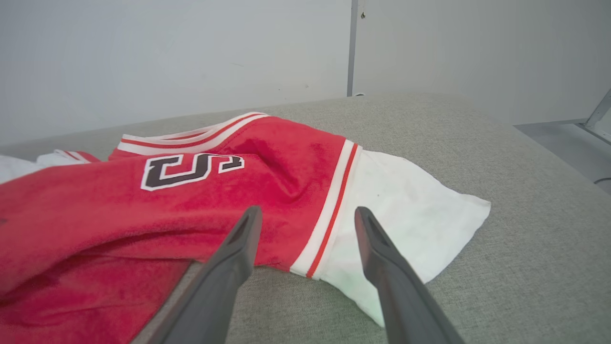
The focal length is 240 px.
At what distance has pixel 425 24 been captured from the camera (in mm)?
558

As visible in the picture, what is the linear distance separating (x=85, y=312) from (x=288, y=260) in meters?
0.120

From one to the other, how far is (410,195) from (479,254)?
0.059m

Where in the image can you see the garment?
[95, 205]

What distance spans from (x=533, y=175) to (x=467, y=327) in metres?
0.171

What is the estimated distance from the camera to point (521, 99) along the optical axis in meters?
0.705

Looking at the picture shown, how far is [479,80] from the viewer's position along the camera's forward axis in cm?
65.8

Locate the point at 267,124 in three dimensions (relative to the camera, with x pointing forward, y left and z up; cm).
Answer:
(21.0, 3.3, 4.2)

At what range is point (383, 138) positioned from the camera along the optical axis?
0.269m

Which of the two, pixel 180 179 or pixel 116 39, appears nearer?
pixel 180 179

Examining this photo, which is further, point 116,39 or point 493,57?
point 493,57

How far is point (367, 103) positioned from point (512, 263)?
26.1cm

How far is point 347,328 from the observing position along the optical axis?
0.135 metres

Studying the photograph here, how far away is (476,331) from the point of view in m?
0.127

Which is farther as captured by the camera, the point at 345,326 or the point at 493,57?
the point at 493,57

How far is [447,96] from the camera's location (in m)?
0.367

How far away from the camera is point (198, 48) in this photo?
473mm

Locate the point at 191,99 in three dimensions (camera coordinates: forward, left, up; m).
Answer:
(0.531, 0.256, 0.163)
